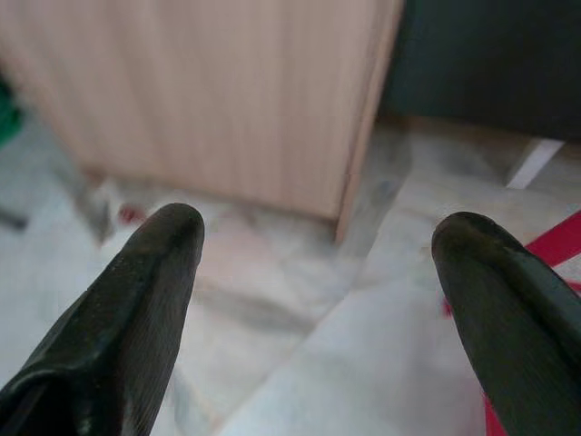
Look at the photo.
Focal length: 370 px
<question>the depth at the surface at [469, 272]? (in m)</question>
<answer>Looks like 0.08 m.</answer>
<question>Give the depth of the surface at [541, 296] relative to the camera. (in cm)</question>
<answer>Close to 6 cm.</answer>
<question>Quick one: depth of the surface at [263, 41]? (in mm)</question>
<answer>Around 443 mm.</answer>
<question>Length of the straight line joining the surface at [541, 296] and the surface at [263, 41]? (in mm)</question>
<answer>Somewhere around 447 mm.</answer>
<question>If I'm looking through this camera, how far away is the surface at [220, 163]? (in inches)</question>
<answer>The camera is 25 in from the surface at [220, 163].</answer>
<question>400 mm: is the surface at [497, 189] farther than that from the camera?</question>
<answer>yep</answer>
